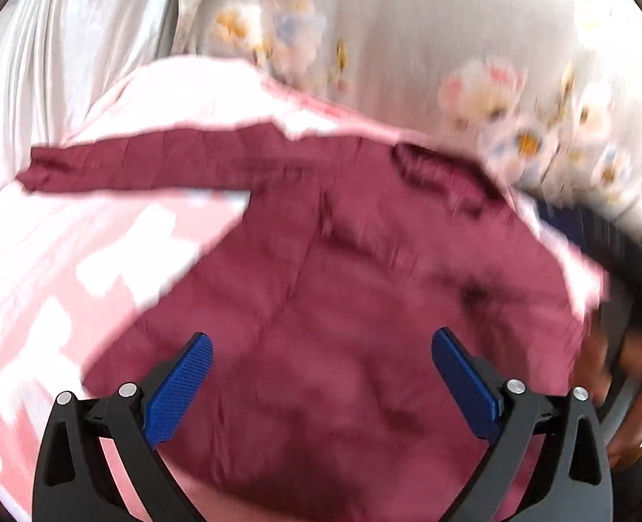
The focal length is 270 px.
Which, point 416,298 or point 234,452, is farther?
point 416,298

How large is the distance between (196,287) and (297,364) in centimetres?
9.7

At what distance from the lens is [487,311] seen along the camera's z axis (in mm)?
244

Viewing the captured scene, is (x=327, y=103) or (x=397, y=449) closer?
(x=397, y=449)

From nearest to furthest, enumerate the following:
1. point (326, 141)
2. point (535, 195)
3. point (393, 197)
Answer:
point (393, 197) → point (326, 141) → point (535, 195)

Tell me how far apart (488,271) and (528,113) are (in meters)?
0.41

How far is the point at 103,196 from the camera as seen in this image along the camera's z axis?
24.8 cm

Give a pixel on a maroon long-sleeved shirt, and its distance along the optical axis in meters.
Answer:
[342, 274], 0.237 meters

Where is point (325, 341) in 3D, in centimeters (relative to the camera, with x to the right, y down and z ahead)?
(0.3, 5.7, 18.4)

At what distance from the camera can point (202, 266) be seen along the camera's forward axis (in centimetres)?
20.9

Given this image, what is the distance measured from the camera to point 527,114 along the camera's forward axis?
1.256ft

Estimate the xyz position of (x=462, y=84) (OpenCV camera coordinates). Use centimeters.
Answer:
(28.4, -35.0, 39.3)

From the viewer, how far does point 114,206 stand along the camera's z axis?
24.3 centimetres

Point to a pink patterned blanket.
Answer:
(59, 274)

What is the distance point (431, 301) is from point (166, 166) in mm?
356

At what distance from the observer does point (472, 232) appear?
35.3 centimetres

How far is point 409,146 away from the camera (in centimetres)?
42.5

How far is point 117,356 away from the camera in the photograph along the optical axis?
13.0 centimetres

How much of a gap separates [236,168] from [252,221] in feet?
0.34
